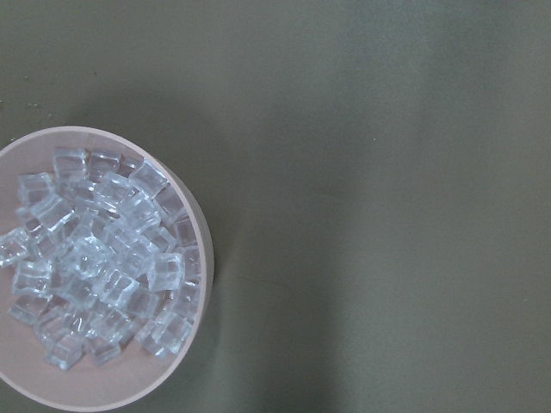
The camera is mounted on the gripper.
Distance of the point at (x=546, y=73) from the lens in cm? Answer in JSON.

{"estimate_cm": 30.7}

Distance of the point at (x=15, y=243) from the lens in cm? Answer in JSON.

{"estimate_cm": 32.0}

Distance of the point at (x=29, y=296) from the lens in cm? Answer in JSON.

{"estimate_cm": 32.1}

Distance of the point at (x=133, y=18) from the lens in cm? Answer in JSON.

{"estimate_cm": 36.5}

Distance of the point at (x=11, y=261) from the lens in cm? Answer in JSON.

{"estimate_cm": 31.8}

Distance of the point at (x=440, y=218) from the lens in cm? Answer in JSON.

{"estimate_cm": 32.4}

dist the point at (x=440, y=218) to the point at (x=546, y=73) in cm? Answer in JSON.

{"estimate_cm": 13.8}

